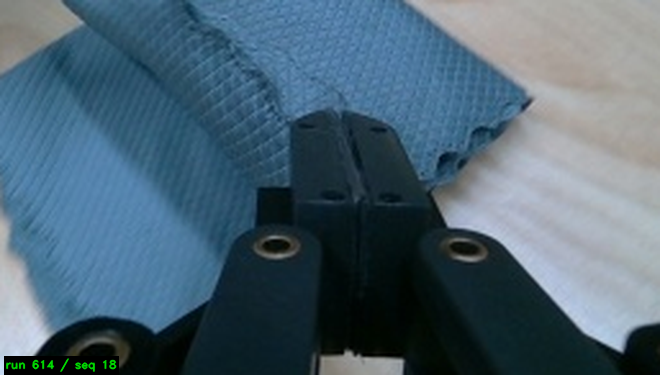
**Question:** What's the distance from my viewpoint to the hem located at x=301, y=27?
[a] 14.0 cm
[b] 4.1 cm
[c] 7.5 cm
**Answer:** a

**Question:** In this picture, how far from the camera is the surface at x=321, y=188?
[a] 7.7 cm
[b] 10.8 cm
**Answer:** a

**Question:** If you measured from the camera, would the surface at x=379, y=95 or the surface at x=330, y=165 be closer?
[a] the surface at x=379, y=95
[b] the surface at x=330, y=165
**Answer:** b

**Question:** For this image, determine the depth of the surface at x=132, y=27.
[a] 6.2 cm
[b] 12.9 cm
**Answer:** b

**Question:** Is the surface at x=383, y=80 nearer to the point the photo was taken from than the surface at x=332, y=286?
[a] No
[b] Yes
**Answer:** a

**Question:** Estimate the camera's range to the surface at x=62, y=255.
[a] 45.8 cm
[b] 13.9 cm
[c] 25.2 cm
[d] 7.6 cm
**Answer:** b

